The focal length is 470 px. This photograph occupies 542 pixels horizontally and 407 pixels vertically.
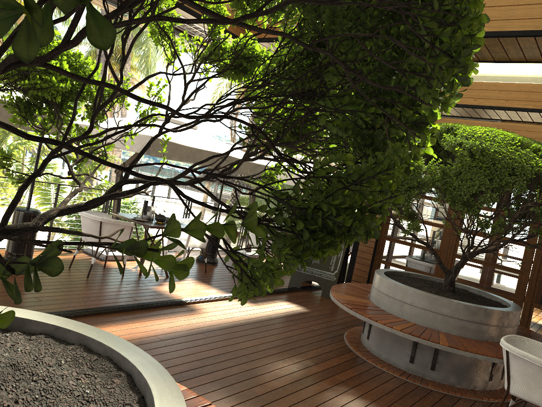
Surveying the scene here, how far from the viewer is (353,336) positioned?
5662 mm

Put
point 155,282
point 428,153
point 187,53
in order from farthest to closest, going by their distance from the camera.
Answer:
point 155,282
point 187,53
point 428,153

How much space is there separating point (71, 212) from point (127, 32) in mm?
664

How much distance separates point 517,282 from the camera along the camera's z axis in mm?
7523

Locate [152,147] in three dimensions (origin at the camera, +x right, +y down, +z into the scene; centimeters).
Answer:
(-132, -52, 521)

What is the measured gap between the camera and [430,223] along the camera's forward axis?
8.45 m

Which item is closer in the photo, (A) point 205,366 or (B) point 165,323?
(A) point 205,366

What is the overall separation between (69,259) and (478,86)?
19.0 ft

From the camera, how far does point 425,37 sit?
79 centimetres

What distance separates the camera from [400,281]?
17.9 feet

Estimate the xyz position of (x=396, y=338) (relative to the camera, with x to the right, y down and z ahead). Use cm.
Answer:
(132, 151, 494)

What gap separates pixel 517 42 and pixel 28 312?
3517 millimetres

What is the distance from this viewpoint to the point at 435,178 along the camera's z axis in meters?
4.25

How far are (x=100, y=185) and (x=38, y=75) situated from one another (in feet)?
34.6

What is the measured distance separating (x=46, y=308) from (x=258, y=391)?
7.47ft

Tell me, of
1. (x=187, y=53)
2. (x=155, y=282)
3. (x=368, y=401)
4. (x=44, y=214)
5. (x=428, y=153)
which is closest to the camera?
(x=428, y=153)

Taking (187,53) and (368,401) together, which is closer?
(187,53)

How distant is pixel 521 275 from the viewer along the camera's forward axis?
750 cm

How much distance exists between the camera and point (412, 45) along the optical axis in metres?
0.95

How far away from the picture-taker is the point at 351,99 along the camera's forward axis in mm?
1153

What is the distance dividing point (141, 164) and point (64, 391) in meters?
1.03

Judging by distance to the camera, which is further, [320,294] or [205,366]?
[320,294]

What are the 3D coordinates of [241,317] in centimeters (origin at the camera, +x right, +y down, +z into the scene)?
(-35, 146, 558)
